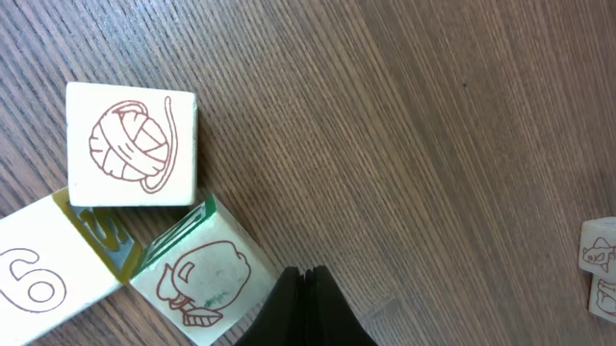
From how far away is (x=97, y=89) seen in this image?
0.074 metres

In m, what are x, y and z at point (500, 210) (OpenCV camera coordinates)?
(0.099, 0.019, 0.160)

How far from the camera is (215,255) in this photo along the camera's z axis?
0.087m

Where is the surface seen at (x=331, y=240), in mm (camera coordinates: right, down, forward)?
(10, 28, 131)

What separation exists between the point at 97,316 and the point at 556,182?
8.81 inches

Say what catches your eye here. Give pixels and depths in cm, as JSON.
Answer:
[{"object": "yarn-ball cube", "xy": [132, 144], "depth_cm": 7.7}]

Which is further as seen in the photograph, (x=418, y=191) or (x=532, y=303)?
(x=532, y=303)

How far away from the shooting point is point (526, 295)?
0.570ft

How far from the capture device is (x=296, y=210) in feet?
0.409

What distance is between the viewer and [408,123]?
0.447 ft

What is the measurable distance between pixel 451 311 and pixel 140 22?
0.183 meters

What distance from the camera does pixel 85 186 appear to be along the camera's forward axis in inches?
2.98

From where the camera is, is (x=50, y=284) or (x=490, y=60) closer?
(x=50, y=284)

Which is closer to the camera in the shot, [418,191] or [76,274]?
[76,274]

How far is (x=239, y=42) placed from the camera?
11.0 cm

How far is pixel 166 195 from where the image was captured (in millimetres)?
81
